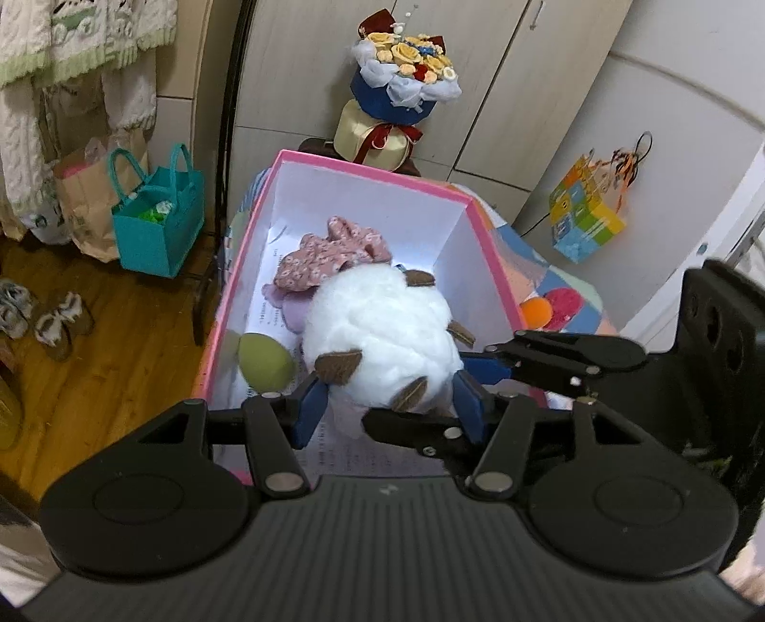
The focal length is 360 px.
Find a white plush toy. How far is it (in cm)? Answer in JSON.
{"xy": [383, 335], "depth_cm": 14.9}
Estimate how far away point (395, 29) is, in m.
0.633
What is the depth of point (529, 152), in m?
1.082
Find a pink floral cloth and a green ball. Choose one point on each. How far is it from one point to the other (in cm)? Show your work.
Pink floral cloth: pixel (330, 261), depth ≈ 26.1 cm
Green ball: pixel (266, 361), depth ≈ 24.5 cm
Gap in the image plane ≈ 8.6 cm
Depth gap = 26.1 − 24.5 = 1.6 cm
Total distance = √(gap in the image plane² + depth gap²) = √(8.6² + 1.6²) = 8.7 cm
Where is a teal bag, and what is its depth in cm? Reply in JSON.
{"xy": [158, 225], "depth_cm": 72.1}
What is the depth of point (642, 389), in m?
0.142
